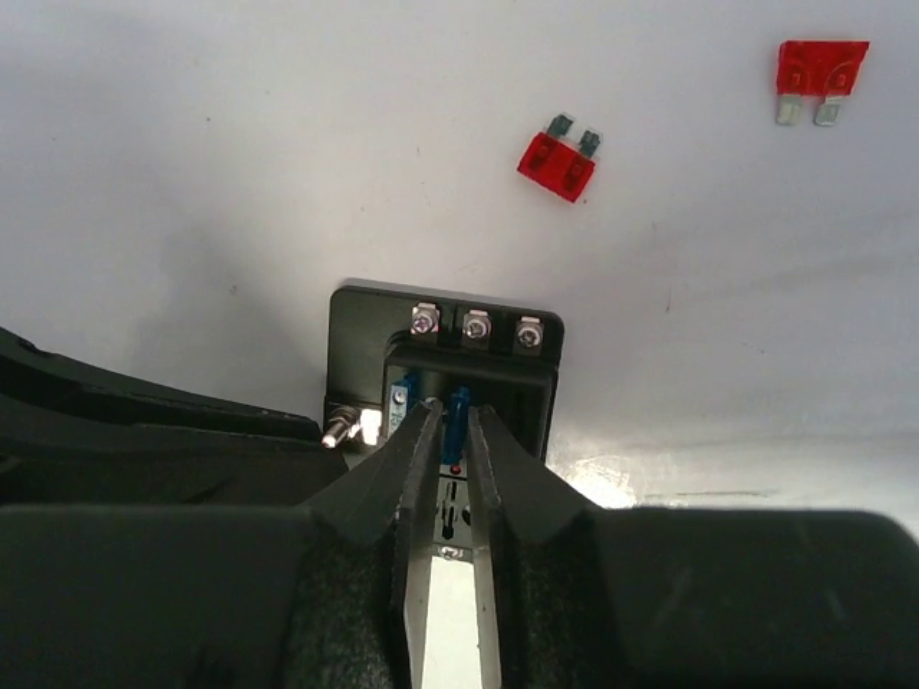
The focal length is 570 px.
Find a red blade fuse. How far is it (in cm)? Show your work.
Location: (814, 68)
Edges: (821, 125), (823, 42)
Size in pixels = sqrt((823 - 821)**2 + (125 - 42)**2) = 83 px
Actual size ~ 1.9 cm
Depth = focal length * actual size / size in pixels = 570 * 1.9 / 83 = 13.0 cm
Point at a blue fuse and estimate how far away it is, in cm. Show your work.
Location: (457, 415)
Edges: (451, 463), (462, 388)
Size in pixels = sqrt((462 - 451)**2 + (463 - 388)**2) = 76 px
Actual size ~ 2.1 cm
Depth = focal length * actual size / size in pixels = 570 * 2.1 / 76 = 15.8 cm
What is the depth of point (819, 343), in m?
0.158
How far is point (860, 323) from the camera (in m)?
0.155
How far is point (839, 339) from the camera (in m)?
0.156
